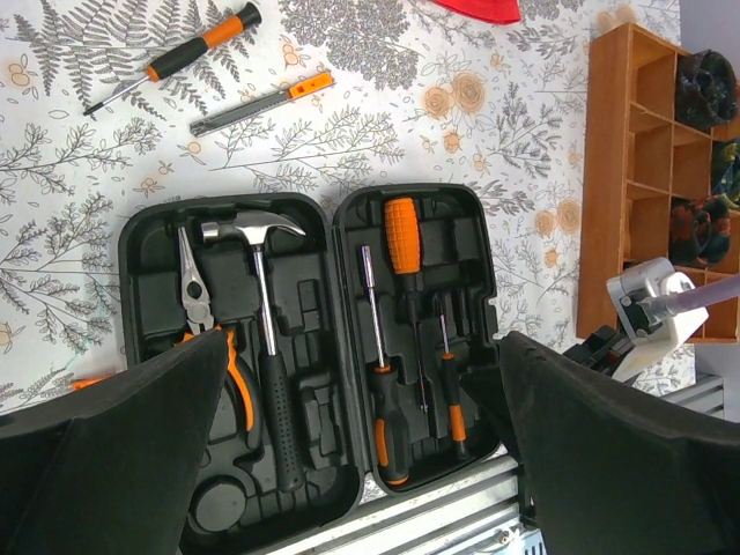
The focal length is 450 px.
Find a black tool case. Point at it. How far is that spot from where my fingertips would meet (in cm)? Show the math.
Where the fingertips would meet: at (361, 340), depth ≈ 14.9 cm
Black tool case: at (315, 271), depth ≈ 34.0 cm
Ahead = object depth - fingertip depth = 34.0 - 14.9 = 19.1 cm
Right of the fingertips ≈ -4.0 cm
Down from the fingertips ≈ -2.8 cm
Straight-line distance = √(ahead² + right² + down²) = √(19.1² + (-4.0)² + (-2.8)²) = 19.7 cm
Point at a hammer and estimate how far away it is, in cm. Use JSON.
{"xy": [250, 226], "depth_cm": 31.9}
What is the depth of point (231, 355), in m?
0.315
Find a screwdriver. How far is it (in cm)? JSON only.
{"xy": [183, 54], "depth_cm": 30.9}
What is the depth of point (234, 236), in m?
0.315
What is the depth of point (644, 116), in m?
0.505
